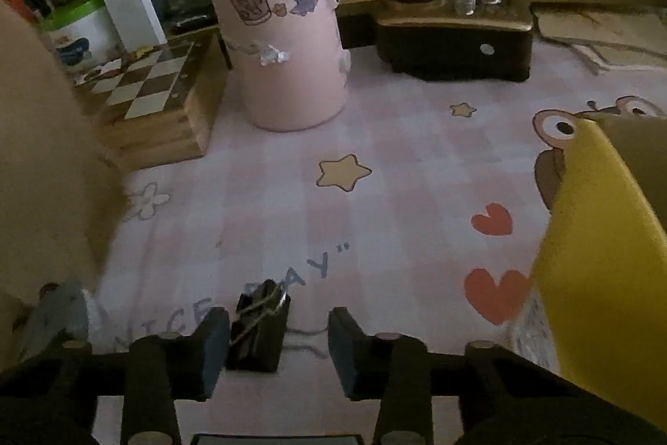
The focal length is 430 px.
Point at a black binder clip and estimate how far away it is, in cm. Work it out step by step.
Position in the image: (260, 334)
Opposite edges: (252, 372), (266, 279)
Size in the image = √((266 - 252)² + (372 - 279)²) = 94 px
Actual size ≈ 4.6 cm
Depth = focal length × actual size / size in the image = 430 × 4.6 / 94 = 21.0 cm
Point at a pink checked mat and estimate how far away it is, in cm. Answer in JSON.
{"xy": [269, 201], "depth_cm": 27.6}
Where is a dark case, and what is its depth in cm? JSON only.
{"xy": [456, 45], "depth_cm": 30.2}
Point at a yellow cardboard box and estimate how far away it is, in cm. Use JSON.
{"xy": [626, 270], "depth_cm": 7.7}
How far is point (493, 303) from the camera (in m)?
0.190
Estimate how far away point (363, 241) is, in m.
0.236
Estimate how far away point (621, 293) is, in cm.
8.0
